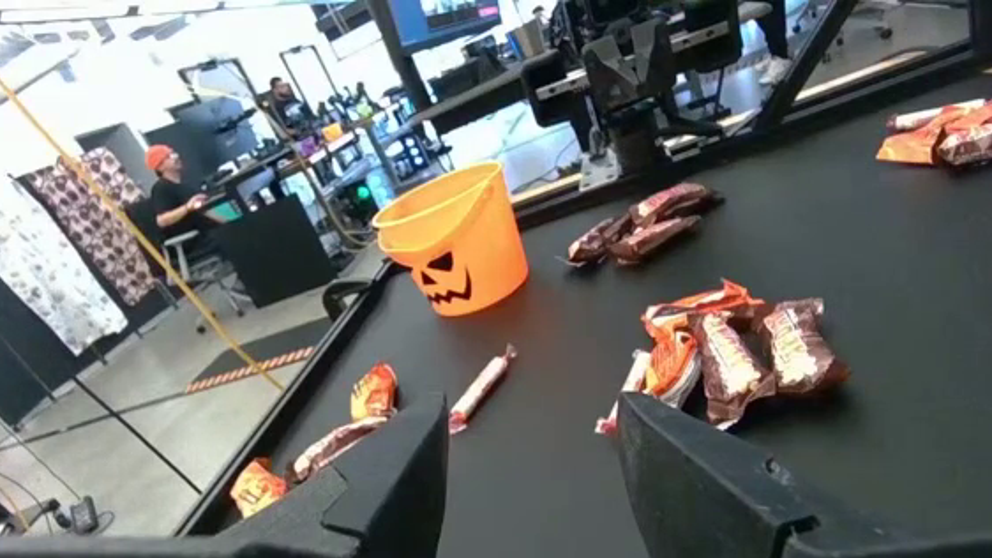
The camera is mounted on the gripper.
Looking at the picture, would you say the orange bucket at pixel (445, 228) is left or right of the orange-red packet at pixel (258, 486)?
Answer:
right
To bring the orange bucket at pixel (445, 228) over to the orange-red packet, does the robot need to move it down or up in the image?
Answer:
down
